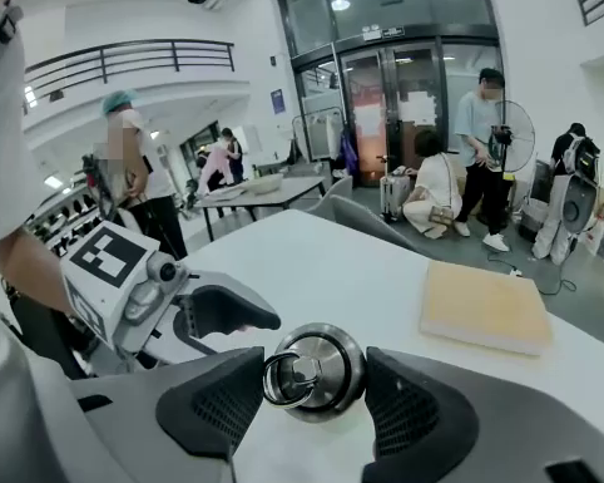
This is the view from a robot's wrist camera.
<question>Is the spot at (421, 212) set back farther from the camera than the spot at (253, 340)? Write 1 for yes and 0 for no.</question>
<answer>1</answer>
<question>Need the closer of the spot at (167, 260) and the spot at (296, 164) to the camera. Reply in plain English.</question>
<answer>The spot at (167, 260) is closer.</answer>
<question>Are the camera and the spot at (270, 152) separated by more than 7 m? Write 1 for yes and 0 for no.</question>
<answer>0</answer>
<question>Of the spot at (270, 169) and the spot at (275, 296), which has the smaller depth? Reply in plain English.</question>
<answer>The spot at (275, 296), it seems.</answer>
<question>I want to know how far the spot at (270, 169) is from the spot at (421, 212). No need to be exact. Reply in plain English.</question>
<answer>About 2.3 m.</answer>
